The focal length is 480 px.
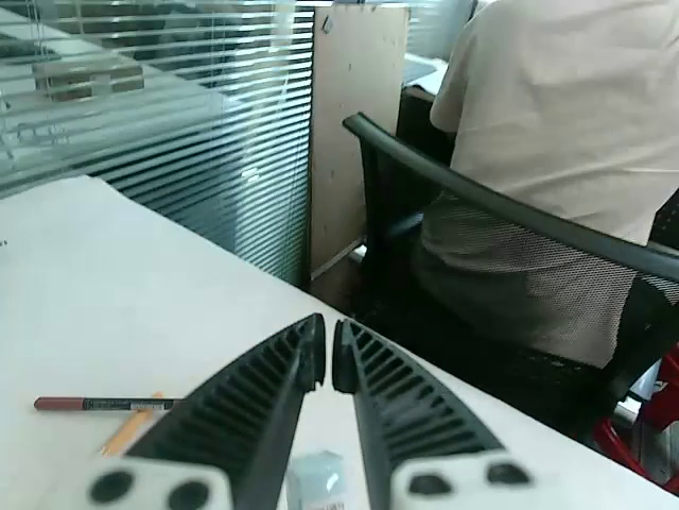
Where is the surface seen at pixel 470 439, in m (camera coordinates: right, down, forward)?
(0.022, 0.033, 0.087)

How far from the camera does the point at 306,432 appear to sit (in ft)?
1.404

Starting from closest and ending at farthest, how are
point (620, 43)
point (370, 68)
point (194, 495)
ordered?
1. point (194, 495)
2. point (620, 43)
3. point (370, 68)

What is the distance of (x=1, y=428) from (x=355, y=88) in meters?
1.015

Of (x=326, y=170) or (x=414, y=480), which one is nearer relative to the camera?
(x=414, y=480)

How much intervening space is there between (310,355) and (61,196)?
0.644 metres

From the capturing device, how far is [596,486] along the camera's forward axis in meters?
0.438

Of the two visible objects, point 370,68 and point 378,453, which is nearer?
point 378,453

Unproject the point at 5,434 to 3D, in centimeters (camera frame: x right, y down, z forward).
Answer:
(-27.2, 14.1, 37.7)

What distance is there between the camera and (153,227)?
24.30 inches

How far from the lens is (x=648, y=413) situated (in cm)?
132.8

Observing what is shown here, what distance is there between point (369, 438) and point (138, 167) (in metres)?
0.874

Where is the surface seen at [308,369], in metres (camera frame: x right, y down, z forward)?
(-0.011, 0.029, 0.123)

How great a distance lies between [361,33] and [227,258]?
74.0 centimetres

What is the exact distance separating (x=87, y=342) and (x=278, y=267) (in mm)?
932

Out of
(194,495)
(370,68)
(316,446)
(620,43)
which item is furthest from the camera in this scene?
(370,68)

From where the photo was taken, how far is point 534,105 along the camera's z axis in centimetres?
63.7

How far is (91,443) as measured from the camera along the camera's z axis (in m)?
0.384

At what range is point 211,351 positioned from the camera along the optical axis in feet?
1.574

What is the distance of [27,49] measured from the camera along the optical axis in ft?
2.088

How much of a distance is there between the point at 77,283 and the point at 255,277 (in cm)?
18.9

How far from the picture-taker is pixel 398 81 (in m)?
1.308
